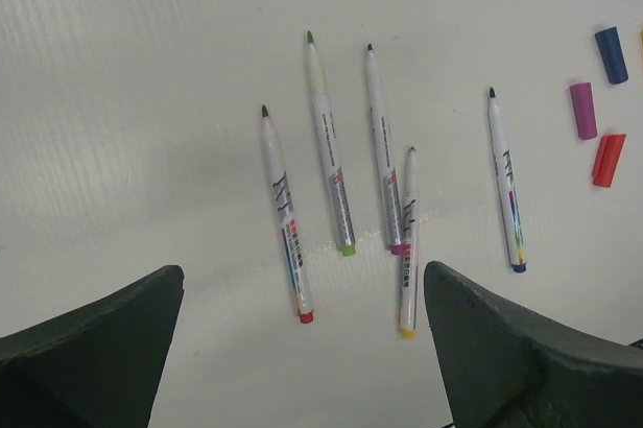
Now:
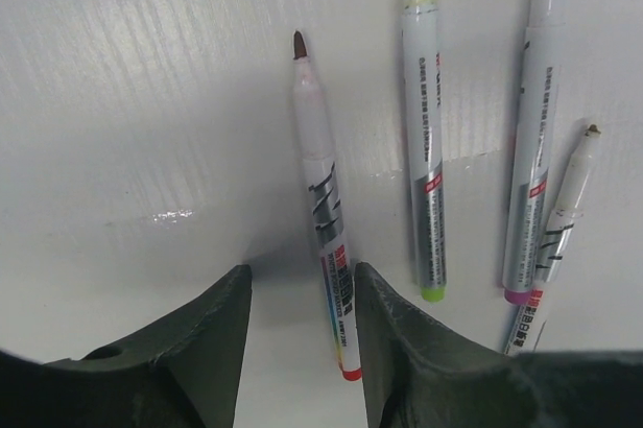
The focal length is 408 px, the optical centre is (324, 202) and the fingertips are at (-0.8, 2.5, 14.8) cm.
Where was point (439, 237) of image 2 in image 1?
[346, 211]
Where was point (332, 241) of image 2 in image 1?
[287, 216]
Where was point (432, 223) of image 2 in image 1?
[341, 202]
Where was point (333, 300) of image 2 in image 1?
[290, 257]
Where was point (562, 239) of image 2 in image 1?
[412, 209]
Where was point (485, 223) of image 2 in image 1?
[371, 205]
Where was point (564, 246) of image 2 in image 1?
[414, 213]
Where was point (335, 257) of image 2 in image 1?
[290, 226]
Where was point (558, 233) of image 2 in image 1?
[410, 206]
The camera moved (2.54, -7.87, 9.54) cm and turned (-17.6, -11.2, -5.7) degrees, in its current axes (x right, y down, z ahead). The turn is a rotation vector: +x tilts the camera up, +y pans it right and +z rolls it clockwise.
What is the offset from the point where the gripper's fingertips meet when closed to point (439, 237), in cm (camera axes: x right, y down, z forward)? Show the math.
Match in image 1: (346, 211)
Lens distortion: small
Without the rotation = (346, 211) rotated by (17.6, 11.2, 5.7) degrees = (437, 87)
Parallax in y = 87 - 237 = -150 px
Pixels from centre = 87 - 202 = -115 px
Depth = (focal length · move down - pixels from centre · move ahead) / parallax = (408 · (-7.87) - (-115) · 9.54) / (-150) = (-3210.96 - (-1097.1)) / (-150) = -2113.86 / (-150) = 14.1 cm
Right of the camera = (x - centre x) · depth / focal length = (439 - 324) · 14.1 / 408 = 4.0 cm
Down from the camera = (y - centre y) · depth / focal length = (237 - 202) · 14.1 / 408 = 1.2 cm
Offset = (right, down, depth) - fingertips = (4.0, 1.2, 14.1) - (-0.8, 2.5, 14.8) = (4.8, -1.3, -0.7) cm
If I closed now, would that point be between the fingertips? maybe
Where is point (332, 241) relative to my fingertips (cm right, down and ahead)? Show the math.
Match in image 1: (287, 216)
Lens distortion: small
Without the rotation = (287, 216) rotated by (17.6, 11.2, 5.7) degrees = (373, 88)
Parallax in y = 88 - 241 = -153 px
Pixels from centre = 88 - 202 = -114 px
Depth = (focal length · move down - pixels from centre · move ahead) / parallax = (408 · (-7.87) - (-114) · 9.54) / (-153) = (-3210.96 - (-1087.56)) / (-153) = -2123.4 / (-153) = 13.9 cm
Right of the camera = (x - centre x) · depth / focal length = (332 - 324) · 13.9 / 408 = 0.3 cm
Down from the camera = (y - centre y) · depth / focal length = (241 - 202) · 13.9 / 408 = 1.3 cm
Offset = (right, down, depth) - fingertips = (0.3, 1.3, 13.9) - (-0.8, 2.5, 14.8) = (1.1, -1.2, -0.9) cm
If I closed now, would that point be between the fingertips? maybe
